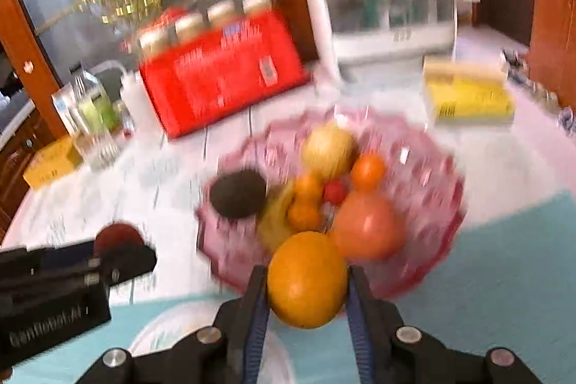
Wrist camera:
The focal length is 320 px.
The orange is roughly 3 cm across.
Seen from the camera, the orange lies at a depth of 10 cm.
